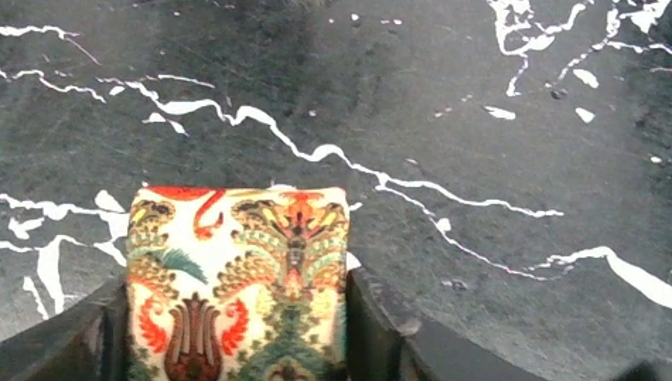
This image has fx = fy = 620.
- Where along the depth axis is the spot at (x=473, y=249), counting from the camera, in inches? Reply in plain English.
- The z-distance from the camera to the spot at (x=473, y=249) is 6 in.
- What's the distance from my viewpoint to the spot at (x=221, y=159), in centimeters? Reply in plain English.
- The spot at (x=221, y=159) is at a depth of 16 cm.
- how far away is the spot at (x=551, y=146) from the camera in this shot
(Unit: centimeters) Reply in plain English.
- The range from the camera to the spot at (x=551, y=146) is 17 cm.
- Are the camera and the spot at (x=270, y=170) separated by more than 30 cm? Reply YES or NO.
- NO
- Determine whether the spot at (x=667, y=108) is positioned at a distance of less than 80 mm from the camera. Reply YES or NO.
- NO
